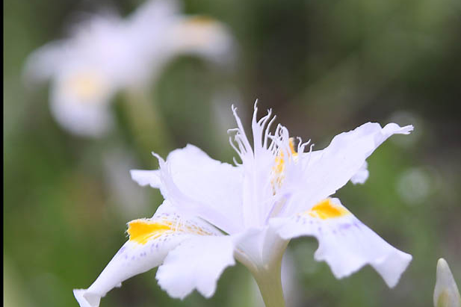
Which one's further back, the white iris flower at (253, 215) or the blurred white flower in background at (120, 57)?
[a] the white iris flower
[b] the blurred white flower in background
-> b
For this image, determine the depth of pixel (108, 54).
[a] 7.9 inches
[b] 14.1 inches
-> b
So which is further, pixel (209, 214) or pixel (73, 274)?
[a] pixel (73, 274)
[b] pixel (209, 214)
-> a
